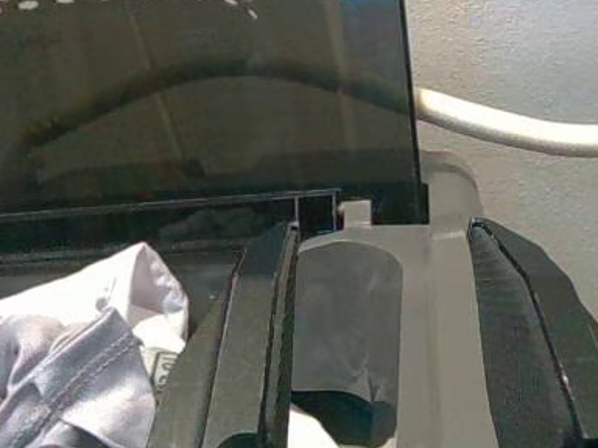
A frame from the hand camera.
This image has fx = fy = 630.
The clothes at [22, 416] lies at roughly 230 mm from the camera.
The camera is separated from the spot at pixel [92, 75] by 361 mm.
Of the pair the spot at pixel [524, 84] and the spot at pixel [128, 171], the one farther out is the spot at pixel [524, 84].
